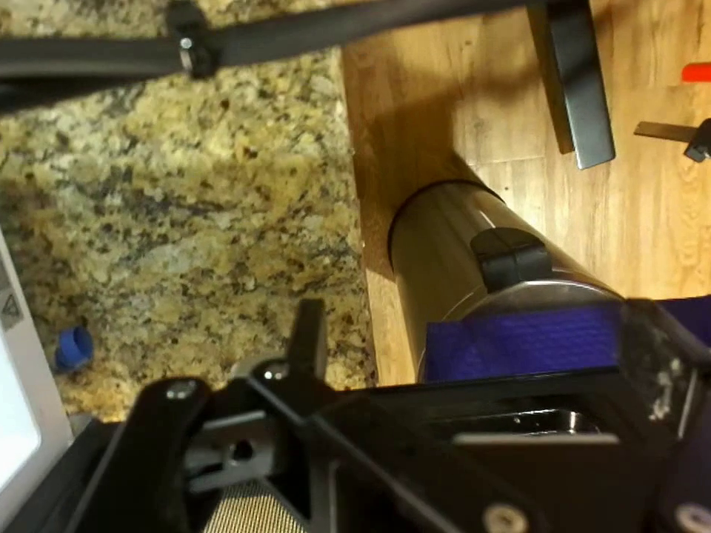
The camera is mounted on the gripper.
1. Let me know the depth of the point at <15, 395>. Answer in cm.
About 34.2 cm
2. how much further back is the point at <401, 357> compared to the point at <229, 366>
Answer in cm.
About 97.7 cm
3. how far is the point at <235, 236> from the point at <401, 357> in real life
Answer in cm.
About 105.7 cm
